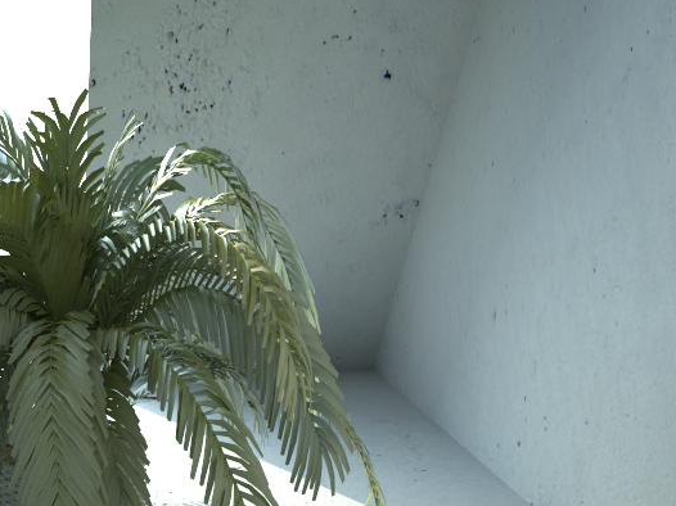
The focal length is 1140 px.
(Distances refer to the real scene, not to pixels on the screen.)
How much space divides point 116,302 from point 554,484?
1053mm

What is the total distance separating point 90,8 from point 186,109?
37 centimetres

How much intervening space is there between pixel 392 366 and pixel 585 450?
4.24ft

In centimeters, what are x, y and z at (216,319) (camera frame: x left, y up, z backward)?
(19, -10, -180)

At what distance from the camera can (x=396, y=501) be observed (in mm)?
2545

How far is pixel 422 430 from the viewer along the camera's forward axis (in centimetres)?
307

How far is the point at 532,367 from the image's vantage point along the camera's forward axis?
2521 millimetres

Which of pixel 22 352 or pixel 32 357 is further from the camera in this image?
pixel 22 352

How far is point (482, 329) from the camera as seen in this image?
280 centimetres

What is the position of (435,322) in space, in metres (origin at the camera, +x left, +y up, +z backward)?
(-0.27, -0.19, -3.14)

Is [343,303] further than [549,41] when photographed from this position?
Yes

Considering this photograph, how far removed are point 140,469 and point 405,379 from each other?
5.63 feet

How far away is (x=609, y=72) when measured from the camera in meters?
2.15

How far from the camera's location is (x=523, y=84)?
2.54 m

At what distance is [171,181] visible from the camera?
2070 millimetres

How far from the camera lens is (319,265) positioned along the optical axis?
334cm

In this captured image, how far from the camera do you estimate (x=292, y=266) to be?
7.34ft

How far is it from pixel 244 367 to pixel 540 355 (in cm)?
90

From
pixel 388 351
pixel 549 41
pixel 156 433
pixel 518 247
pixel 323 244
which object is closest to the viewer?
pixel 549 41

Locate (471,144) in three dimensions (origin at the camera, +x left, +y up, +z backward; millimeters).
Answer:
(-335, 274, -2860)

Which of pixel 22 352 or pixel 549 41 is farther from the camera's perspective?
pixel 549 41

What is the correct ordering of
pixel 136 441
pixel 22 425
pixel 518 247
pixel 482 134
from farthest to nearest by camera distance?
pixel 482 134 > pixel 518 247 > pixel 136 441 > pixel 22 425

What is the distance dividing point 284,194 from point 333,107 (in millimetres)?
316
